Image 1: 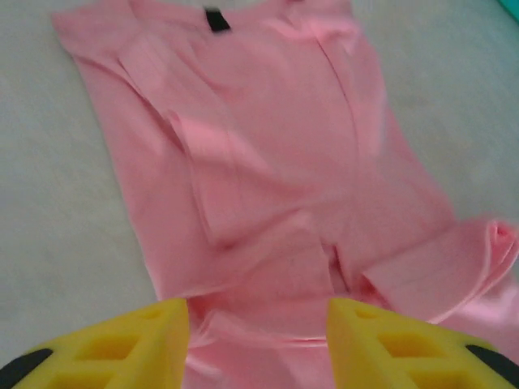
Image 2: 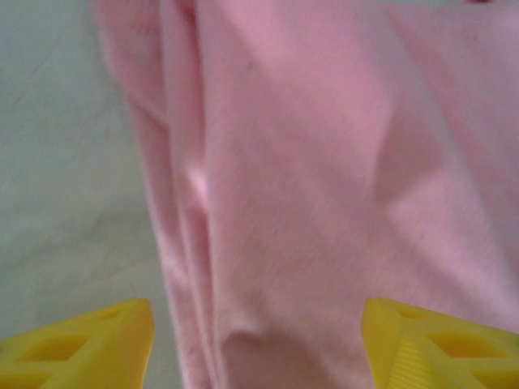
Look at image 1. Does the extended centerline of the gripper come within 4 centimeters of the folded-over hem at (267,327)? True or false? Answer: false
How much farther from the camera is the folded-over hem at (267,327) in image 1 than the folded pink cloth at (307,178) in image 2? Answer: 5.4 centimeters
